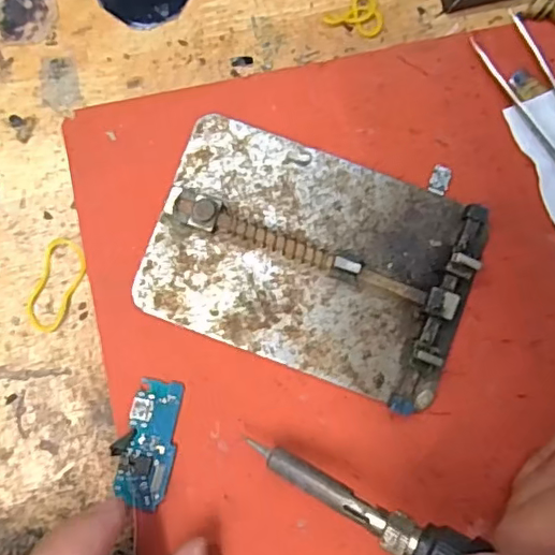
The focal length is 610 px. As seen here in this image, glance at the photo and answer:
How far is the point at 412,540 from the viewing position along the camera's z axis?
19.3 centimetres

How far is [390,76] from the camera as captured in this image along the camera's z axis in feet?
0.783

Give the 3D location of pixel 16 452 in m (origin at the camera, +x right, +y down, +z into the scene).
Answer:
(-0.098, 0.066, 0.226)

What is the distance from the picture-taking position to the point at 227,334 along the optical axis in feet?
0.746

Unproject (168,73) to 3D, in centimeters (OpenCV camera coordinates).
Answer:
(-4.4, -8.1, 23.8)

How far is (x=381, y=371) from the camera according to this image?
0.231m

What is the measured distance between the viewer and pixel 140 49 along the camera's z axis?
236 mm

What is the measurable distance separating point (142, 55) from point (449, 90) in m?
0.121

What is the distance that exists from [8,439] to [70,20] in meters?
0.164

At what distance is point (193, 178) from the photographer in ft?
0.749

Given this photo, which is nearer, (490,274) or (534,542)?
(534,542)

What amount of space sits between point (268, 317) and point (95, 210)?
0.253 ft

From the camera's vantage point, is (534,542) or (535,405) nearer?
(534,542)

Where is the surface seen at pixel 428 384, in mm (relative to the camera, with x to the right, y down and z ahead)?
(55, 39, 231)

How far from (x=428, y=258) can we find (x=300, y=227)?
50mm

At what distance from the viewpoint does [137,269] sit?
22.6 centimetres

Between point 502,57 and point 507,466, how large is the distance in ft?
0.511

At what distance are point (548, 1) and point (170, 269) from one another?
0.176m

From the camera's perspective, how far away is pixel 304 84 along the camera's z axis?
0.237m

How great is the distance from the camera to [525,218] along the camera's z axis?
0.241 m

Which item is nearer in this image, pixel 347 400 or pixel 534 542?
pixel 534 542
